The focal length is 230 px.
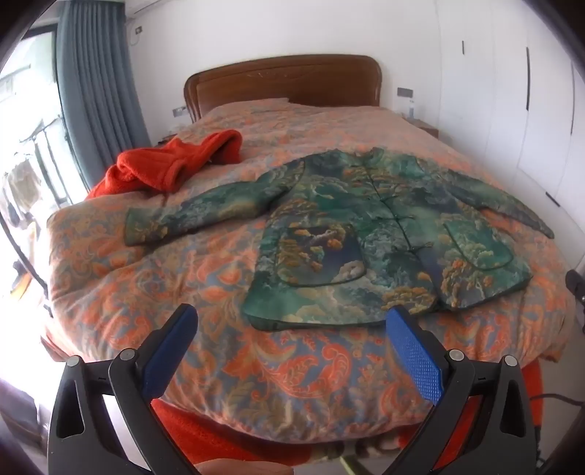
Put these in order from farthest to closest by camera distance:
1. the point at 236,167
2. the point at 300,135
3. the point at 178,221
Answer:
the point at 300,135 → the point at 236,167 → the point at 178,221

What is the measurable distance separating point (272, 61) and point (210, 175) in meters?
1.660

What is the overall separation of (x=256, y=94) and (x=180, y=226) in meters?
1.832

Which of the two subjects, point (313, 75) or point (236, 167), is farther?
point (313, 75)

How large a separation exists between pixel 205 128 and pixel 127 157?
3.250 feet

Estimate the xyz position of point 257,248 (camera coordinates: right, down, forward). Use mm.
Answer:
(-69, 8, 478)

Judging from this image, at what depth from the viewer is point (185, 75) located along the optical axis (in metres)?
1.698

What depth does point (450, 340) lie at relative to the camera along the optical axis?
275mm

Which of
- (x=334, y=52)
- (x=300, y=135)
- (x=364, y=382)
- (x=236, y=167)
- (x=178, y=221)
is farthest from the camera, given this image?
(x=334, y=52)

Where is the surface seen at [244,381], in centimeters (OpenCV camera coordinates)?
(-6.6, 20.0, 28.6)

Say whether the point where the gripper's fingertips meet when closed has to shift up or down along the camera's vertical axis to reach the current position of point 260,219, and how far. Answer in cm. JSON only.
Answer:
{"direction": "up", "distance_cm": 9.8}

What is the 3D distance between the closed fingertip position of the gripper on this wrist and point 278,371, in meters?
0.219

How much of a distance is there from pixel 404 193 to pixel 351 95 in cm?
184.5

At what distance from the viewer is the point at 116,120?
4.920 feet

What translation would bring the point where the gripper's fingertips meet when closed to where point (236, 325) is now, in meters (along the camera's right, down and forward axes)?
(-0.086, 0.096, 0.216)

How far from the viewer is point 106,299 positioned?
345mm

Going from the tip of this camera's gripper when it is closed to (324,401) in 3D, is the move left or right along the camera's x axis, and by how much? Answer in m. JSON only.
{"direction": "right", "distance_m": 0.049}

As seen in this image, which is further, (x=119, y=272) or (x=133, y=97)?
(x=133, y=97)

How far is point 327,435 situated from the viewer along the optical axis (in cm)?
25.4

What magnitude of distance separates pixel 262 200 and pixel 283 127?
0.933 metres

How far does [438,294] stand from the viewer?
1.029 ft

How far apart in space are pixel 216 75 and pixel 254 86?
0.410 meters

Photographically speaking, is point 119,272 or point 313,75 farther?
point 313,75

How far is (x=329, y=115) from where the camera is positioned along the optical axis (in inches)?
58.36

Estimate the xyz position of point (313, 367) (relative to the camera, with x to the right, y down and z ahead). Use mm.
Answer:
(34, 173, 286)

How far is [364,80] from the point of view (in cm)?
169.7

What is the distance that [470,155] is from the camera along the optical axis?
160.1 cm
